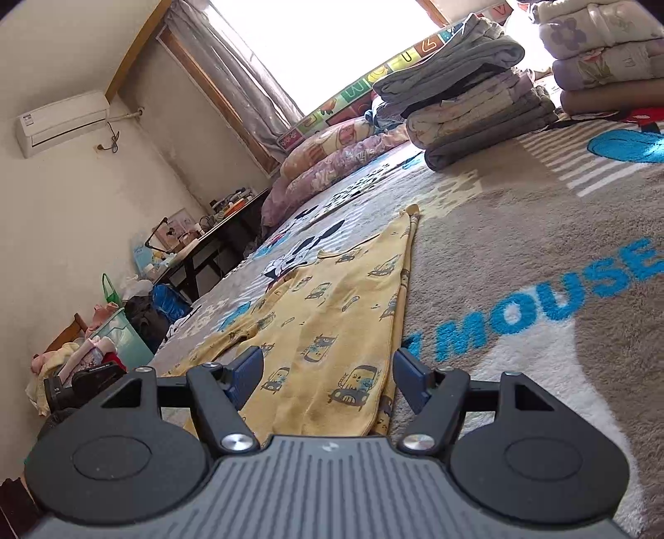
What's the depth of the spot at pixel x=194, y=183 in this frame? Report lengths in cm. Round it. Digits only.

227

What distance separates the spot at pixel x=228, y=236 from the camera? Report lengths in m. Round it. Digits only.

2.38

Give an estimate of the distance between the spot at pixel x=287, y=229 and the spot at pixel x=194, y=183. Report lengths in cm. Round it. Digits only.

160

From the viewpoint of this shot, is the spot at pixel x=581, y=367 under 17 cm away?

Yes.

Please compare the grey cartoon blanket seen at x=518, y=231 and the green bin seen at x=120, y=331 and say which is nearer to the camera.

grey cartoon blanket

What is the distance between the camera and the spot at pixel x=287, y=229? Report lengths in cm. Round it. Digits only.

112

